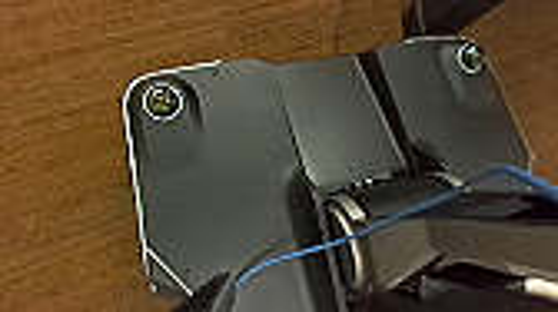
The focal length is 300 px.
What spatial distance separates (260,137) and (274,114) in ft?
0.143

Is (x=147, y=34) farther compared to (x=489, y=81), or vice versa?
(x=147, y=34)

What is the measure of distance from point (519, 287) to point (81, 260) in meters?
0.737

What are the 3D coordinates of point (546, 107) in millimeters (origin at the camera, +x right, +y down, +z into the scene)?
(849, -153, 951)

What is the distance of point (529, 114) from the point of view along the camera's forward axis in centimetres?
93.5

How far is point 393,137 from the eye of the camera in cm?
52.4

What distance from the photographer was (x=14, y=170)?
2.062 feet

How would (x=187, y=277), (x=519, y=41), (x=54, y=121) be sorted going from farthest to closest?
(x=519, y=41) > (x=54, y=121) > (x=187, y=277)

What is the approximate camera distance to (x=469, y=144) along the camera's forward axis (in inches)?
20.72

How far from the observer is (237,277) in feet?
1.246

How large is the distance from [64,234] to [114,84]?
1.128 ft

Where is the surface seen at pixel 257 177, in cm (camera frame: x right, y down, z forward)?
(-3.0, 3.1, 43.0)

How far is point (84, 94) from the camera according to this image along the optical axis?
67.8 cm

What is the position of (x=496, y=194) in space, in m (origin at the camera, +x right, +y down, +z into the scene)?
(0.218, 0.038, 0.300)

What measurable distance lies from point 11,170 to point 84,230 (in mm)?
195

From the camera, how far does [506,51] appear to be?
94.4 centimetres

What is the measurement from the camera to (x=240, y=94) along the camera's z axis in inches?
18.12

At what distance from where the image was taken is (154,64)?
72.5 cm

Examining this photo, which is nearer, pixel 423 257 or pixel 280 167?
pixel 423 257

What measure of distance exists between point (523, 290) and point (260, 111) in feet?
1.244

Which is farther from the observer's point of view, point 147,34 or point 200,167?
point 147,34

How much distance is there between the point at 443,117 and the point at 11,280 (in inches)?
34.94

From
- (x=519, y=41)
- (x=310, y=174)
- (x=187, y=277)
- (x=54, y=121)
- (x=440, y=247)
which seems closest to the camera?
(x=440, y=247)
